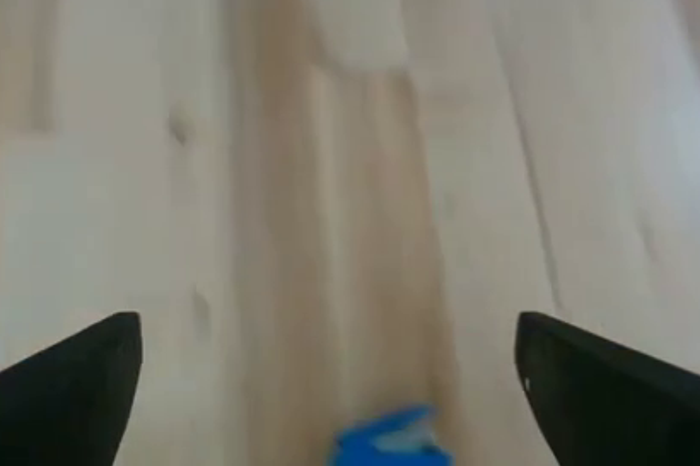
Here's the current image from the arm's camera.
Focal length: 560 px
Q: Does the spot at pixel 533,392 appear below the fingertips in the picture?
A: Yes.
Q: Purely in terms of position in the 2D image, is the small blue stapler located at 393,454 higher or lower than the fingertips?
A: The small blue stapler located at 393,454 is lower in the 2D image.
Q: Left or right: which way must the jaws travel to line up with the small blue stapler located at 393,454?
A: Hmm, right.
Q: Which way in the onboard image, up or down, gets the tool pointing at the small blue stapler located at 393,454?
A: It's down.
